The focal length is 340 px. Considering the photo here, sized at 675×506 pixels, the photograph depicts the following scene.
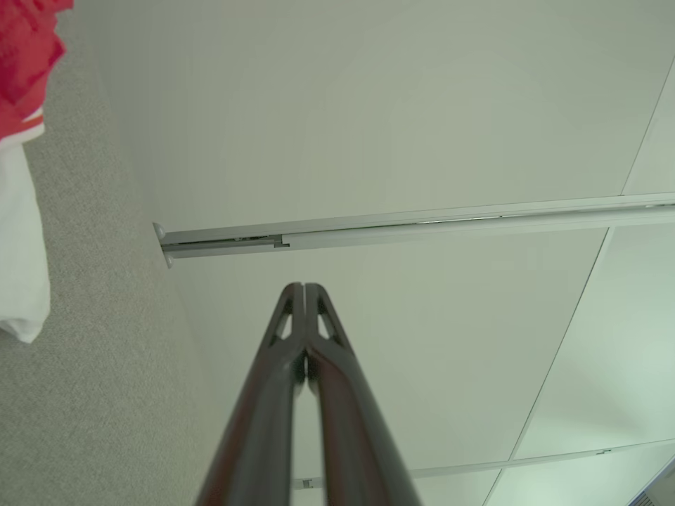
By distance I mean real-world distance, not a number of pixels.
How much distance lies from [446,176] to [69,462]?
2.359 ft

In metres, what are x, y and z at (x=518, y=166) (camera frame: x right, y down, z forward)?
(0.367, -0.175, 0.738)

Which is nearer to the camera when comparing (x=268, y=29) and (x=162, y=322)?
(x=162, y=322)

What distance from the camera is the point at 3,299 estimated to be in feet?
0.458

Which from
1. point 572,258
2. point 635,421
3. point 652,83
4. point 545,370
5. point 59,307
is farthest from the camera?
point 635,421

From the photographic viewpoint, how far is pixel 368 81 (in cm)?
62.0

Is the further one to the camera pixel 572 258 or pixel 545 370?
pixel 545 370

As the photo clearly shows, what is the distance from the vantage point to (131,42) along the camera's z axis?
1.751 feet

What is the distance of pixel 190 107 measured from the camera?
0.593m

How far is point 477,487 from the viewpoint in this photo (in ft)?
4.321

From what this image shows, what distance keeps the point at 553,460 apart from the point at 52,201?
167.7 centimetres

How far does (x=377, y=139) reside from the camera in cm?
67.2

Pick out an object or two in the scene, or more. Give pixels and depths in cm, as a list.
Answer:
- metal rail (424, 225): 77.5 cm
- tabletop (72, 393): 20.0 cm

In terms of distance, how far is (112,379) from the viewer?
24.6cm

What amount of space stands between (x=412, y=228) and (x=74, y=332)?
662 millimetres

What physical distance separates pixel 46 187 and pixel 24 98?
103mm

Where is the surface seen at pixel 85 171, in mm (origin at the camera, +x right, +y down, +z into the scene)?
(-202, -66, 262)

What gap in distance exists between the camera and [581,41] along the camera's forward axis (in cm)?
63.8
